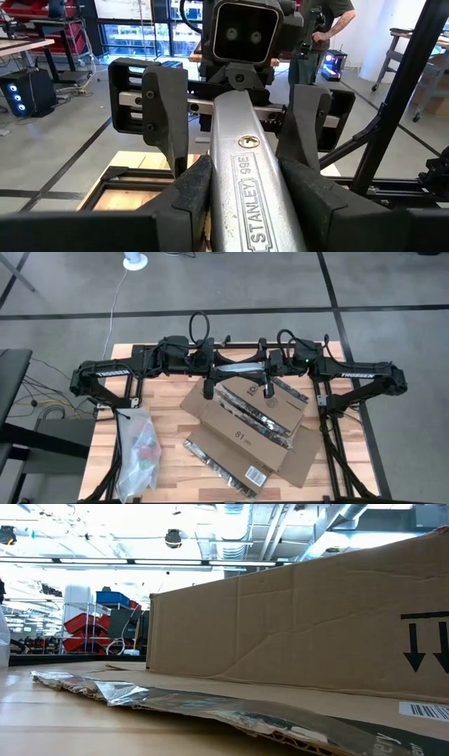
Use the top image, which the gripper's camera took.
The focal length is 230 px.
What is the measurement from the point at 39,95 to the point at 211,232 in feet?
11.60

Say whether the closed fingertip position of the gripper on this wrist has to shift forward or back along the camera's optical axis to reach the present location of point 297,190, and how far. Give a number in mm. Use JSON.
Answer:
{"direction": "back", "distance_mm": 30}

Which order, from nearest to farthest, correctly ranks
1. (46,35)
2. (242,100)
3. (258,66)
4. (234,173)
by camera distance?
(234,173)
(242,100)
(258,66)
(46,35)

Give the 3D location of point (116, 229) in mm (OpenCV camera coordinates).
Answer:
(-17, 16, 35)

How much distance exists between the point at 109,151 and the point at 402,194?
7.352 feet

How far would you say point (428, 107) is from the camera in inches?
131.02

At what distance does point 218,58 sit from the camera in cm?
18.2

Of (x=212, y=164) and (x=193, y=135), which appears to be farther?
(x=193, y=135)

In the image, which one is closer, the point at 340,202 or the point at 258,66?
the point at 340,202

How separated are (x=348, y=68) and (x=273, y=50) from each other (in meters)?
5.29

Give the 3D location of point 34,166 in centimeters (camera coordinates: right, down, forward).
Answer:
(-167.0, 34.1, 196.2)

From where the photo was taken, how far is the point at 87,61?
4.12m

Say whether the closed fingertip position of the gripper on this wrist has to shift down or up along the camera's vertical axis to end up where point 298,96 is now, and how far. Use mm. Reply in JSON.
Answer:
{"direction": "up", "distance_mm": 40}

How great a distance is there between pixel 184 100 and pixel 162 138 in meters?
0.04

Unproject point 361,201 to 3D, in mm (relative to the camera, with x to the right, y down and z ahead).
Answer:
(38, 21, 64)

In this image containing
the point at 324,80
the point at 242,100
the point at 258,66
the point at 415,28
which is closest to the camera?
the point at 242,100

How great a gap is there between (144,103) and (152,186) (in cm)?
55.4

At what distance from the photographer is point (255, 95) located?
17.8cm

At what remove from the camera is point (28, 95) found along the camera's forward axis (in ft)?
8.68

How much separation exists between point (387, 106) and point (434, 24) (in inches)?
6.79

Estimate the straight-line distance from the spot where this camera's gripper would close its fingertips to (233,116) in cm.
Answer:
3.0

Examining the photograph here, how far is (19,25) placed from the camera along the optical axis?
292.9cm

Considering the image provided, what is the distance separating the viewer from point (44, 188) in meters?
1.76

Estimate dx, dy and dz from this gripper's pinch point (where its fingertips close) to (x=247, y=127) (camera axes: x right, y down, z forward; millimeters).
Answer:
(1, -20, 5)

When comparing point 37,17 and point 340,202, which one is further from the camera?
point 37,17

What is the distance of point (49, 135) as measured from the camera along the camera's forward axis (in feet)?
7.88

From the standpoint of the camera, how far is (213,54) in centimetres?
18.1
